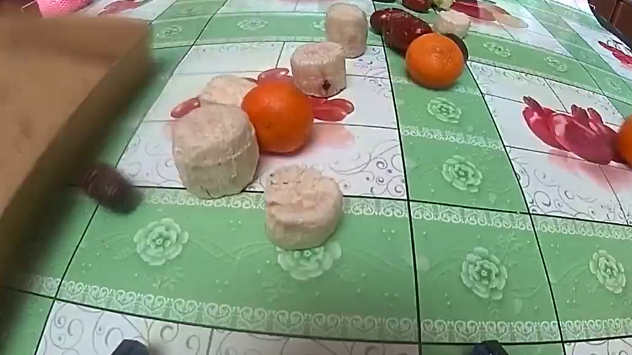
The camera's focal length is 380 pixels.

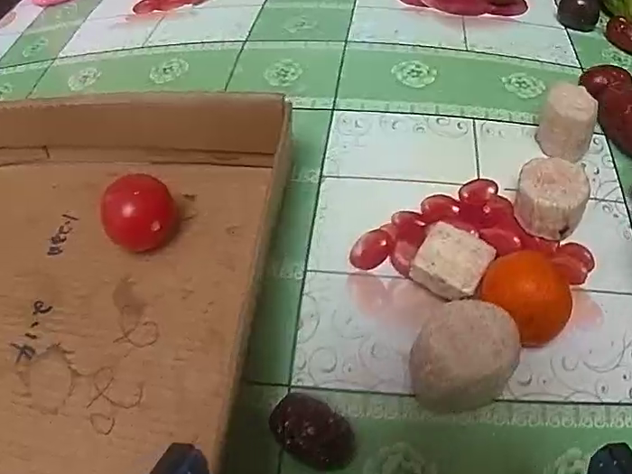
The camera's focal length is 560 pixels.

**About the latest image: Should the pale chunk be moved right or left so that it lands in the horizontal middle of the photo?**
left

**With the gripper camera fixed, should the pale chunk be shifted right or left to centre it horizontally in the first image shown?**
right

